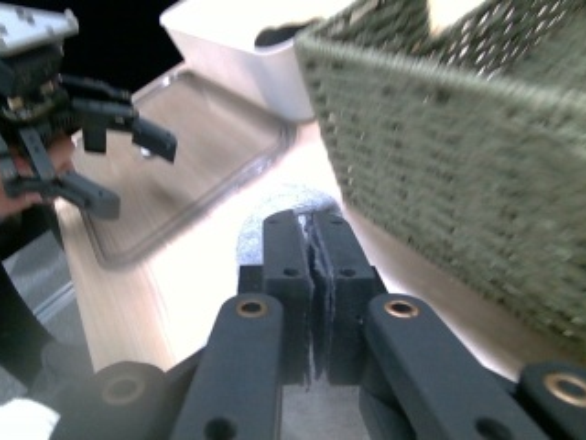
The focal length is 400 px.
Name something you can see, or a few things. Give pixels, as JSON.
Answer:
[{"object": "sock", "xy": [282, 208]}]

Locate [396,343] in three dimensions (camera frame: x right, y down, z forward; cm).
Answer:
(1.6, 1.9, 6.2)

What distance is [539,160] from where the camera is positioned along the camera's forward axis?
12.7cm

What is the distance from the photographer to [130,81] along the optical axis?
1257mm

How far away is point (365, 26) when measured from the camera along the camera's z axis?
0.214 metres

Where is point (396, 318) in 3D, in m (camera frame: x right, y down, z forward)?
(0.017, 0.017, 0.068)

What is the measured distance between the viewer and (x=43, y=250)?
1.540m

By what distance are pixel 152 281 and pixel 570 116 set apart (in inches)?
10.42

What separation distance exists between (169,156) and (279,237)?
9.82 inches

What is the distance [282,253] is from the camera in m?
0.085

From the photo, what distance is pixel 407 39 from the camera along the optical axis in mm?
235

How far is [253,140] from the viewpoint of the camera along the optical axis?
1.211 feet

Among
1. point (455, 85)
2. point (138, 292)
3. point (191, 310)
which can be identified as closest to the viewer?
point (455, 85)

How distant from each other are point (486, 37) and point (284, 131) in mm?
167

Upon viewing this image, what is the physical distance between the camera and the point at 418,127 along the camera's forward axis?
16.3cm

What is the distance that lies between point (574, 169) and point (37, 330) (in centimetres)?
55.9

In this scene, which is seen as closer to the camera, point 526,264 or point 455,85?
point 455,85

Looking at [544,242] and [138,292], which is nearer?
[544,242]
